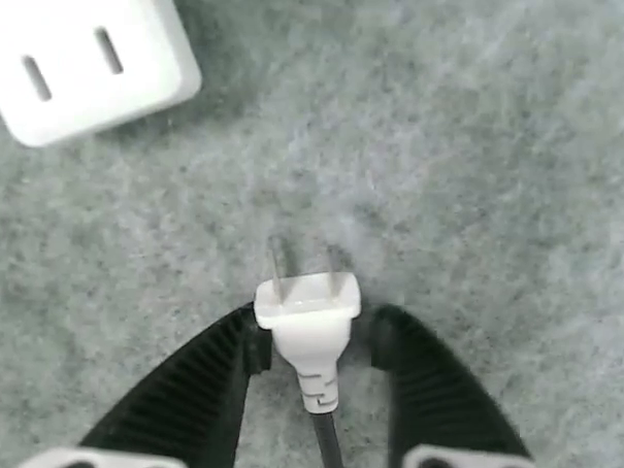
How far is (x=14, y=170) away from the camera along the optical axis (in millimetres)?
99

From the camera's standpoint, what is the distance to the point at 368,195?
110 mm

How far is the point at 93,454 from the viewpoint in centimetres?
7.3

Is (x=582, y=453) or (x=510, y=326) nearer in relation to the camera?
(x=510, y=326)

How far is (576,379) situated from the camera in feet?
0.471

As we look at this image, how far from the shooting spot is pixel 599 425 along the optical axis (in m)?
0.154

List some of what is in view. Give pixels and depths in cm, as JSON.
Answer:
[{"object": "two-prong plug", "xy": [307, 312], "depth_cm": 10.5}, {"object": "outlet block", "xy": [78, 65], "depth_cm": 7.2}]

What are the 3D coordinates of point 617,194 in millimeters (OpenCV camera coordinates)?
(78, -10, 119)

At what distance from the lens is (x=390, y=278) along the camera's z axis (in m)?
0.119

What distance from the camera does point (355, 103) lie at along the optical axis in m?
0.101

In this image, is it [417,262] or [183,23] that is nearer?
[183,23]

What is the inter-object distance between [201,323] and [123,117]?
5.7cm

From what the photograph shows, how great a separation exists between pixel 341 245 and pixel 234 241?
0.085ft

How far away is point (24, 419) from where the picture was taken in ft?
0.402

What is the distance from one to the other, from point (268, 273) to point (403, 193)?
38 mm

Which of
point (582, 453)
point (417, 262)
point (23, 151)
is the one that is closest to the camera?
point (23, 151)

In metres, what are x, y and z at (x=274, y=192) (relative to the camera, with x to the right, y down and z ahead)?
(-0.009, -0.010, 0.107)

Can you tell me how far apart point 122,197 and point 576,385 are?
0.142 meters
